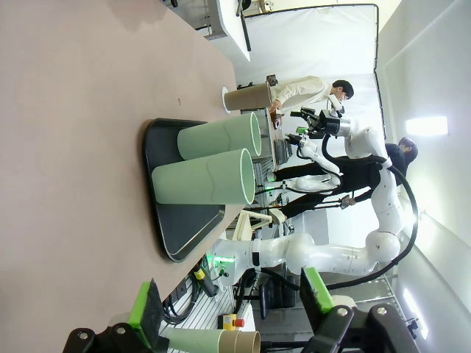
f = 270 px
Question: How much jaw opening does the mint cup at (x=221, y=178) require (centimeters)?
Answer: roughly 6.9 cm

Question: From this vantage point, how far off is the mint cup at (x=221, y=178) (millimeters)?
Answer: roughly 366 mm

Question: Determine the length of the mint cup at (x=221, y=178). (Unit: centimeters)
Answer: roughly 16.4 cm

